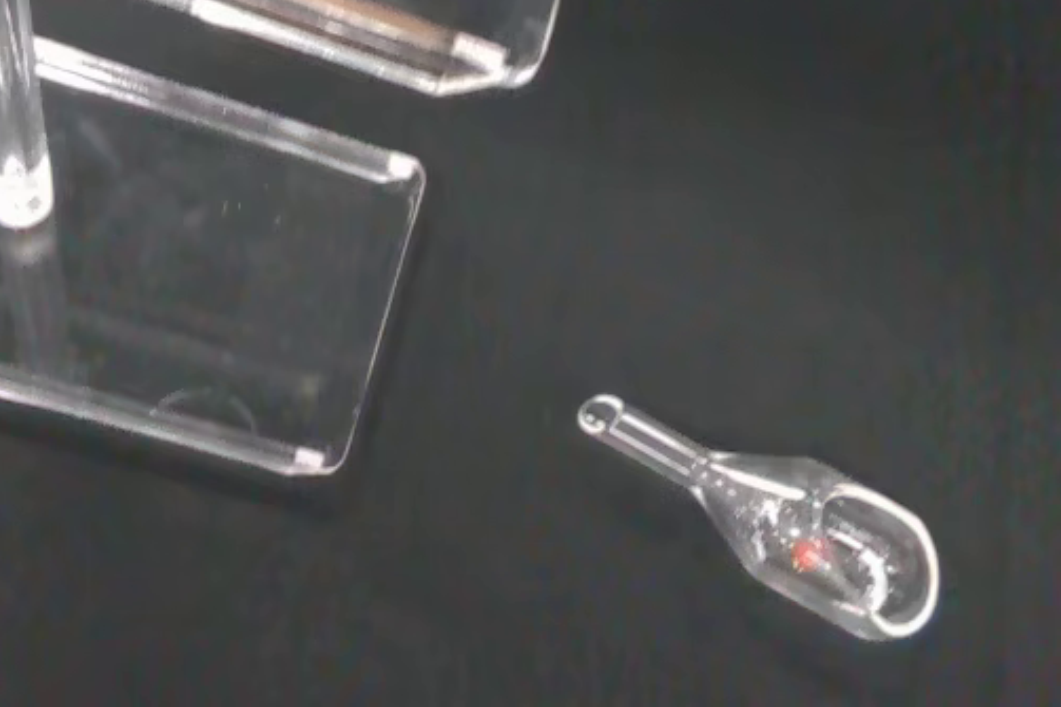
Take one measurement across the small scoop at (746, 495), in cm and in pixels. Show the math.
Physical span ≈ 10.9 cm
Opposite edges: (584, 402), (935, 605)
Span in the image = √((935 - 584)² + (605 - 402)²) = 405 px
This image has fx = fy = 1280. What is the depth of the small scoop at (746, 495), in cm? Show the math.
Distance = focal length · physical span / span in the image = 1280 · 10.9 / 405 = 34.4 cm
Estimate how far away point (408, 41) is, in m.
0.178
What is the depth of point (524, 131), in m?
0.398
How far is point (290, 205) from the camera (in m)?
0.365
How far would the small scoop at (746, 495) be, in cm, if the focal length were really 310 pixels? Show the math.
Distance = focal length · physical span / span in the image = 310 · 10.9 / 405 = 8.3 cm
